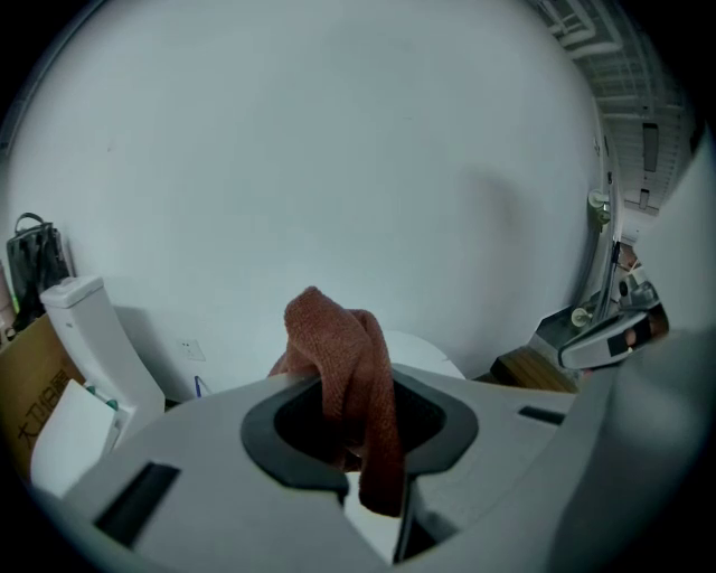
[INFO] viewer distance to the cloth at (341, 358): 8.4 cm
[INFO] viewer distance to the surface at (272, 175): 25.6 cm
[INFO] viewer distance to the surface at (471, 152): 30.3 cm
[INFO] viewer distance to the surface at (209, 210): 24.8 cm
